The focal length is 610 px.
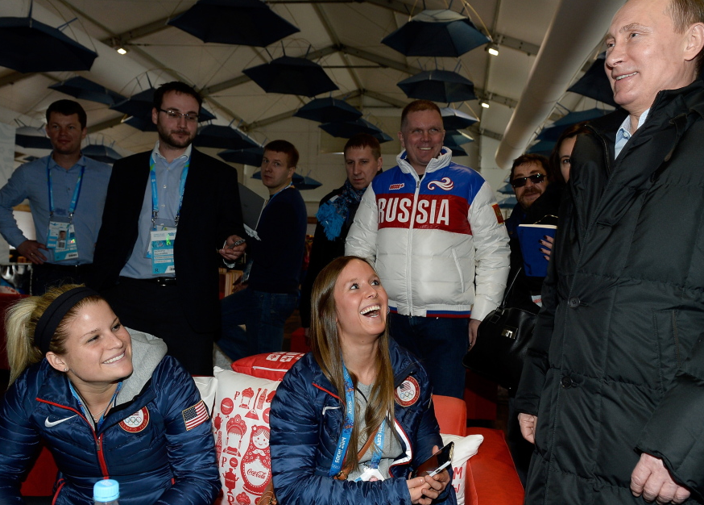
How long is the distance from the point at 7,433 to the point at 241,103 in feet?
55.1

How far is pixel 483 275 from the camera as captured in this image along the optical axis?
8.11 feet

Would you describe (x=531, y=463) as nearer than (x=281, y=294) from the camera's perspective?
Yes

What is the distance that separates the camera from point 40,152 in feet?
57.7

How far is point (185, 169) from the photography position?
2636 millimetres

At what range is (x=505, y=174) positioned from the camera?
19525mm

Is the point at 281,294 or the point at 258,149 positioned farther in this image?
the point at 258,149

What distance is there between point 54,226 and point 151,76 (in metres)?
10.2

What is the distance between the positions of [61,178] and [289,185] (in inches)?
49.6

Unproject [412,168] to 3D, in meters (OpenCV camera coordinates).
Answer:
(0.25, -0.35, 2.54)

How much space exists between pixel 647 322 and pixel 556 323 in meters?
0.23

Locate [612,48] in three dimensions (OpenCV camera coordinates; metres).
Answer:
(0.55, -0.43, 1.28)

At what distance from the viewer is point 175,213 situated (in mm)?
2604

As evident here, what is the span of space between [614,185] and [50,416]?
151 cm

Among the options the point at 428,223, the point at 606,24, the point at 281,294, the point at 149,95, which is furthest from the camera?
the point at 149,95

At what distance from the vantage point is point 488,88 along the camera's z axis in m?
14.4

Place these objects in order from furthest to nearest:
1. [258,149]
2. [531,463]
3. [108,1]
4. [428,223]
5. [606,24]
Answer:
[258,149]
[108,1]
[606,24]
[428,223]
[531,463]

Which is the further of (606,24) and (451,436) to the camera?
(606,24)

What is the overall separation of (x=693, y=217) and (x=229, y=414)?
1510 millimetres

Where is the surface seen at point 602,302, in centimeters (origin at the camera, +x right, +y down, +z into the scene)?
(49, 10, 118)

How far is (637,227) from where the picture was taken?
45.9 inches

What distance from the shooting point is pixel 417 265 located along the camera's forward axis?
2.43 metres

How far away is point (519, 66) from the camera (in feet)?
38.9
